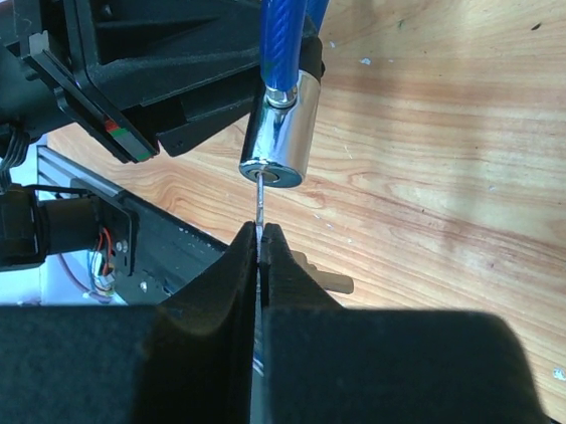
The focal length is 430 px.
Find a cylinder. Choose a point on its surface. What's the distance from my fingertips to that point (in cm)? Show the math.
Where the fingertips would meet: at (264, 237), depth ≈ 14.9 cm
Cylinder: at (277, 140), depth ≈ 14.9 cm
Forward = object depth - fingertip depth = 14.9 - 14.9 = 0.0 cm
Right of the fingertips ≈ 0.5 cm
Down from the fingertips ≈ -3.3 cm
Distance = √(forward² + right² + down²) = √(0.0² + 0.5² + (-3.3)²) = 3.3 cm
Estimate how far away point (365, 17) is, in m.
0.23
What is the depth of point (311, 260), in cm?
26.5
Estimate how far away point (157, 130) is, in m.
0.19
